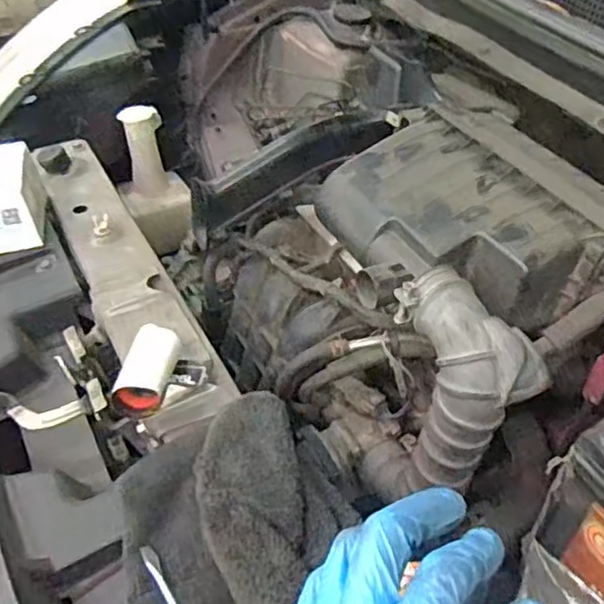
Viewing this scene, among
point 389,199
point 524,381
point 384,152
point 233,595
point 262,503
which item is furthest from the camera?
point 384,152

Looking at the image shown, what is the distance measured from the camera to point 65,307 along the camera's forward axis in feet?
2.186

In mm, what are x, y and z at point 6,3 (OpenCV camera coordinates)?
(-1093, -1117, 2535)

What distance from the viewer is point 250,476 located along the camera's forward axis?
0.480 metres

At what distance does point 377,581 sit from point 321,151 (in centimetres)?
54.9

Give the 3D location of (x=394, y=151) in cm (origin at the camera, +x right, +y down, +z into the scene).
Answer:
(9.2, -15.0, 64.9)

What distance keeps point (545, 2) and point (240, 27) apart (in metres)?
0.580

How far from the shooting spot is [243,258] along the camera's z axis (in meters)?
0.754

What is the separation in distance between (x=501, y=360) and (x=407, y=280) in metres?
0.100

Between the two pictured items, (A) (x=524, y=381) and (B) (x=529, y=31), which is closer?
(A) (x=524, y=381)

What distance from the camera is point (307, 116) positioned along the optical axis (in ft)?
3.450

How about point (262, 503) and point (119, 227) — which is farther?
point (119, 227)

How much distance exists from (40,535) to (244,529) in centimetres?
15.7

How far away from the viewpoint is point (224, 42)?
3.631 ft

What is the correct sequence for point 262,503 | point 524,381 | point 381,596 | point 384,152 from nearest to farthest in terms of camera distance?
point 381,596, point 262,503, point 524,381, point 384,152

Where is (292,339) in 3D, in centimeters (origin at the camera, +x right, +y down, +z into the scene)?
(-0.8, 3.9, 71.0)

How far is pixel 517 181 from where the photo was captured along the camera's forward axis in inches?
22.81

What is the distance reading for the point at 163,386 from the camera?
0.511 metres

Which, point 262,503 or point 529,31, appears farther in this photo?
point 529,31

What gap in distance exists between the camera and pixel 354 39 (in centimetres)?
103.7

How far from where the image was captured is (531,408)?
683 mm

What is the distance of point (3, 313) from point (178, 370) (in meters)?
0.203

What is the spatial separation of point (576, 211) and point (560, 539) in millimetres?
261
